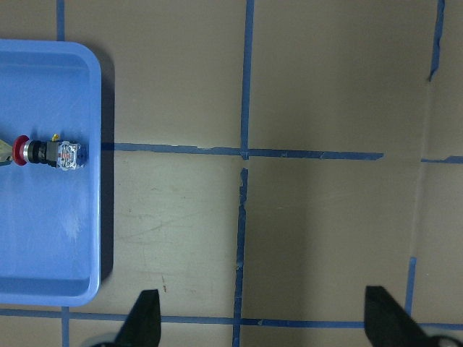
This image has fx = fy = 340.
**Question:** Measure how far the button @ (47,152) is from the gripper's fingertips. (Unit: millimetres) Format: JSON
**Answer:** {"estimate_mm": 357}

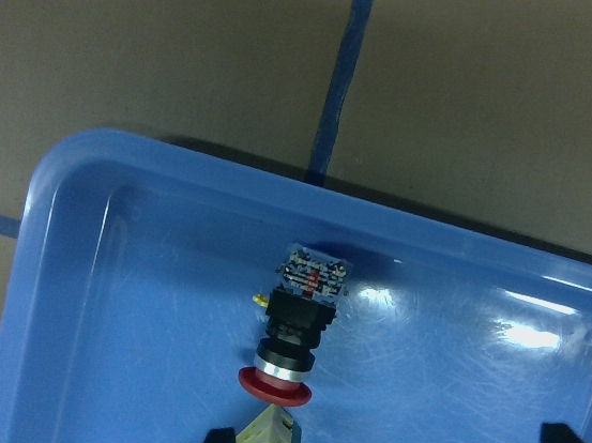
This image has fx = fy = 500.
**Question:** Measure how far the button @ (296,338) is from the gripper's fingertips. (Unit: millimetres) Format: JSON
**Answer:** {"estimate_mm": 88}

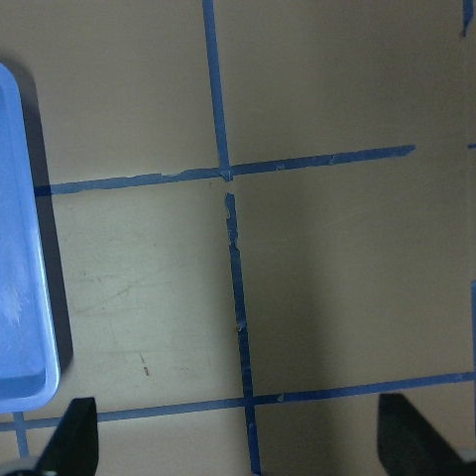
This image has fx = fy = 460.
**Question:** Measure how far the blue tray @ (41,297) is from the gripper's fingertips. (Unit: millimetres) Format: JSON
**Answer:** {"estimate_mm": 312}

